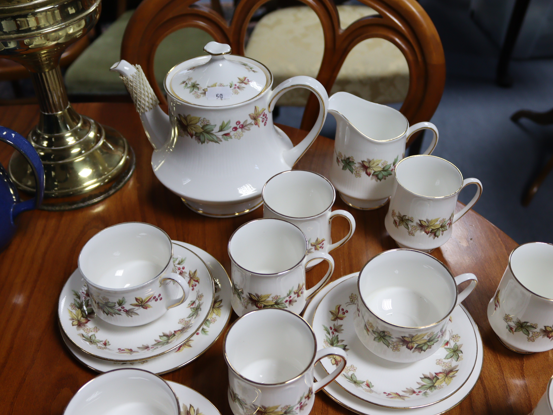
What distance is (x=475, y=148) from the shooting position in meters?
1.87

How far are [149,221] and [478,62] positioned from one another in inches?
83.5

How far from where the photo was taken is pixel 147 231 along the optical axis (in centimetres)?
59

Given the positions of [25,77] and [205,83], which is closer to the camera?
[205,83]

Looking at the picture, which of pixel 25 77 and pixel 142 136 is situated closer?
pixel 142 136

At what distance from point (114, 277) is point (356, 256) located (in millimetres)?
314

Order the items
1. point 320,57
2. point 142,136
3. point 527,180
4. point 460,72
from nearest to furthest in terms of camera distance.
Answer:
point 142,136 < point 320,57 < point 527,180 < point 460,72

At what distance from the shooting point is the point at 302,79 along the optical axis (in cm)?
60

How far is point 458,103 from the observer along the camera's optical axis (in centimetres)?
209

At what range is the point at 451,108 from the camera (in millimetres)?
2065

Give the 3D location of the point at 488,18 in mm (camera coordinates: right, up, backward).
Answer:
(1096, 977, -2444)

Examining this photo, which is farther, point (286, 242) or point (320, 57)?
point (320, 57)

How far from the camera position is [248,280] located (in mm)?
505

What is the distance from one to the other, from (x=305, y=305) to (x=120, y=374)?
0.75 feet

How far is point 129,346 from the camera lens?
0.52m

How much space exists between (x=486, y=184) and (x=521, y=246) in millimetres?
1262

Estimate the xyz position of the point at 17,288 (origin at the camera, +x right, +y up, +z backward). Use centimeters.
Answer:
(-33, -10, -61)

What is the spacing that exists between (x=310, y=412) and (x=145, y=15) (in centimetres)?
68

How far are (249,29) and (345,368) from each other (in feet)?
6.15

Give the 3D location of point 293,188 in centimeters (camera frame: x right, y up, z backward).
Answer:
(2, 3, -66)

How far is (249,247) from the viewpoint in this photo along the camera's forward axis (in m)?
0.60

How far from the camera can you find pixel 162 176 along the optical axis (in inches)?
26.2

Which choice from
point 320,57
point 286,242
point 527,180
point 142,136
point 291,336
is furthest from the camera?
point 527,180
